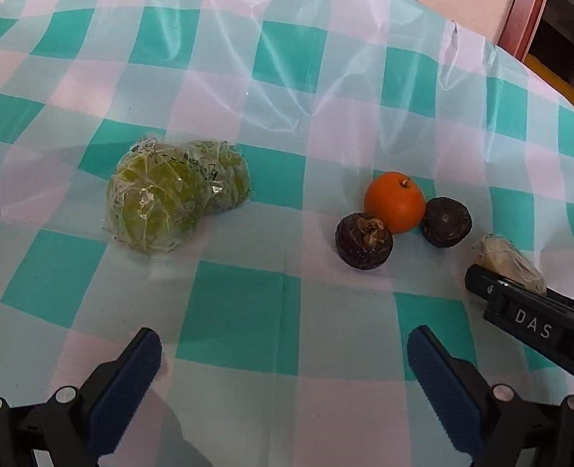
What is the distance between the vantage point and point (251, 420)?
10.9cm

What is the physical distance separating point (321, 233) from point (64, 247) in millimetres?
163

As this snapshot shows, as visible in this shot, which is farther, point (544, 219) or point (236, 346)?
point (544, 219)

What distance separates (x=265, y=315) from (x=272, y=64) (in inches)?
7.54

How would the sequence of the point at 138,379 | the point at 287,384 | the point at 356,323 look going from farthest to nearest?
the point at 356,323, the point at 287,384, the point at 138,379

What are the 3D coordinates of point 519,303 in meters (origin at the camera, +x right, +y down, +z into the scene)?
(0.126, 0.036, 0.124)

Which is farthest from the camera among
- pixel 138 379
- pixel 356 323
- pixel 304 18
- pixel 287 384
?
pixel 304 18

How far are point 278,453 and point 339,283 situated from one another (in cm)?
9.8

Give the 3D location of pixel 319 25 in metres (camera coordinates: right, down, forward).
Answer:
(0.026, -0.169, 0.203)

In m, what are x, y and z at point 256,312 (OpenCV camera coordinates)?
(-0.015, 0.039, 0.146)

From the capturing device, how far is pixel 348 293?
0.543ft

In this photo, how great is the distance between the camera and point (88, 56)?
193 millimetres

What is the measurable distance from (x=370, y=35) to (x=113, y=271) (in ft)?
0.842

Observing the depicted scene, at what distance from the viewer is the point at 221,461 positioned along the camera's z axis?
0.093 metres

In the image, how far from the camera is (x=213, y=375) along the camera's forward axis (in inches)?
4.70

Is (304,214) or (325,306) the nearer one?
(325,306)

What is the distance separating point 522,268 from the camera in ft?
0.536

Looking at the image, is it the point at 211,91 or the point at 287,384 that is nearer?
the point at 287,384

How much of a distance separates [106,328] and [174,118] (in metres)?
0.169

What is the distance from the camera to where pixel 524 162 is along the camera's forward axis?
0.746ft

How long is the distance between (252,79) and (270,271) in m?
0.158

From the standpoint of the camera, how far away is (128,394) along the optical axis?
0.075 m

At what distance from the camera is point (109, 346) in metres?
0.116
